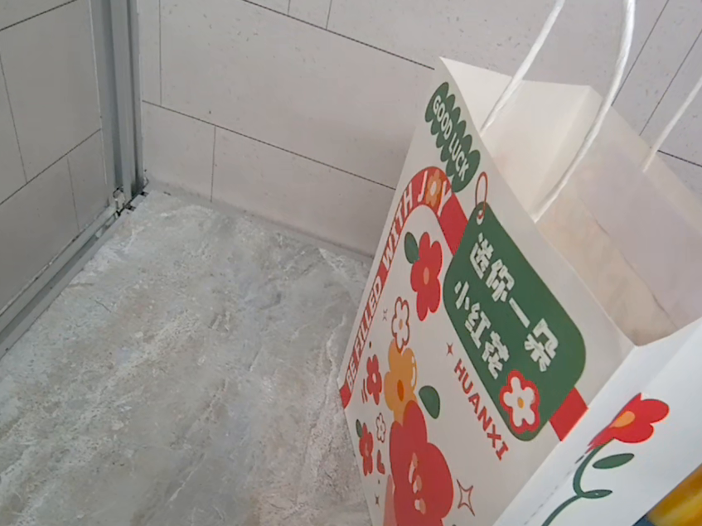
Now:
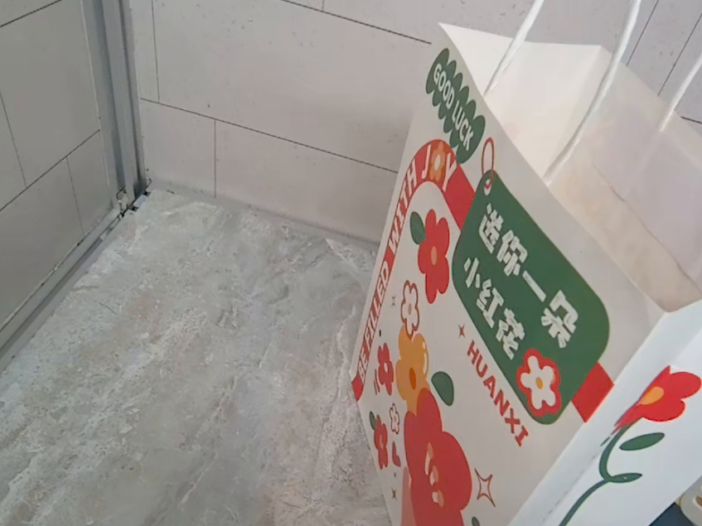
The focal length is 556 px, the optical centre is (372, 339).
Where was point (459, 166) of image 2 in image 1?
[454, 195]
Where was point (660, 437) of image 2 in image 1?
[630, 458]
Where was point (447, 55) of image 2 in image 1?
[446, 88]
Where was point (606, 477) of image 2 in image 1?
[579, 493]
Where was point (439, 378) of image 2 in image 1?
[426, 391]
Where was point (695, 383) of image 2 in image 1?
[663, 409]
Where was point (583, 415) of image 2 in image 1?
[560, 434]
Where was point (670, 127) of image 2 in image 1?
[651, 169]
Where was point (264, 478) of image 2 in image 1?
[251, 479]
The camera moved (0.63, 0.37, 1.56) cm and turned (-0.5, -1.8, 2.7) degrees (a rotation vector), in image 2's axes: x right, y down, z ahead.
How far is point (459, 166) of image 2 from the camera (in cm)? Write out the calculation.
Match in image 1: (454, 195)
Lens distortion: small, but non-square pixels can throw off triangulation
Depth ~ 26.8 cm
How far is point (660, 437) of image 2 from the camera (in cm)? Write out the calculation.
Match in image 1: (630, 458)
Lens distortion: small, but non-square pixels can throw off triangulation
Depth ~ 23.3 cm
